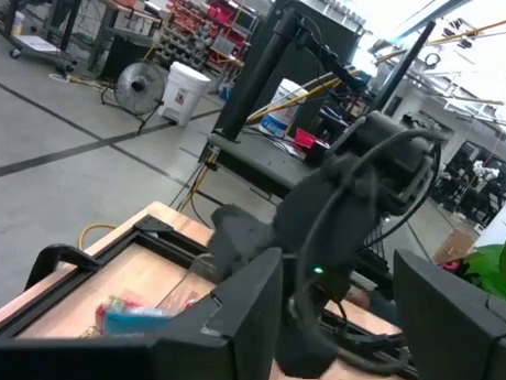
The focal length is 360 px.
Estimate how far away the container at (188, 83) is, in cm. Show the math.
True span ≈ 56.9 cm
Opposite edges: (168, 118), (192, 70)
Apparent span = √((192 - 168)² + (118 - 70)²) = 54 px
Depth = focal length × true span / apparent span = 360 × 56.9 / 54 = 379.3 cm
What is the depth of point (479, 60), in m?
4.552
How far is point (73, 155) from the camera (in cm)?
243.4
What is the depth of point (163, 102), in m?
3.685
